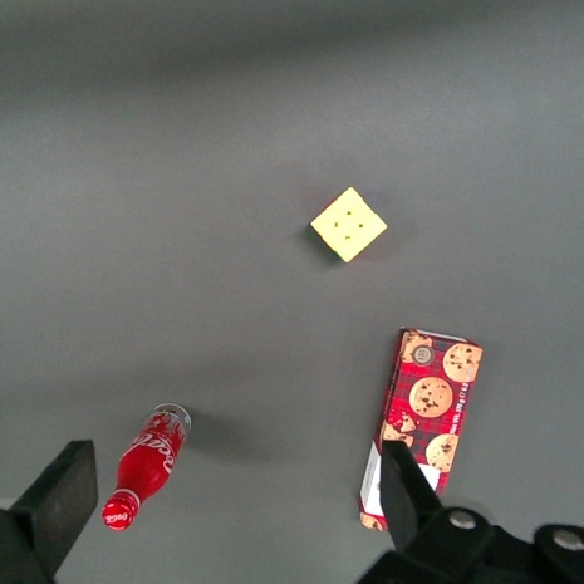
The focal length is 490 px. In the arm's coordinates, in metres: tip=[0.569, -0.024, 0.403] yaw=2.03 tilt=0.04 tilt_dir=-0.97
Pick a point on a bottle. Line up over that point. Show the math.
Bottle: pixel (147, 461)
Spot straight below the gripper: (270, 281)
Gap right in the picture ~ -0.122 m
Gap up in the picture ~ -0.166 m
Picture right, in the arm's axes = (cos(yaw), sin(yaw)) = (cos(2.03), sin(2.03)) = (-0.443, 0.896)
Picture up, in the arm's axes = (-sin(yaw), cos(yaw)) = (-0.896, -0.443)
Move = gap right * picture right + gap up * picture up = -0.122 * (-0.443, 0.896) + (-0.166) * (-0.896, -0.443) = (0.203, -0.036) m
New position = tip + move = (0.569, -0.024) + (0.203, -0.036) = (0.772, -0.060) m
Distance to move = sqrt(0.203**2 + (-0.036)**2) = 0.206 m
Lined up before moving (within 0.02 m)? 0.206 >= 0.02, so no
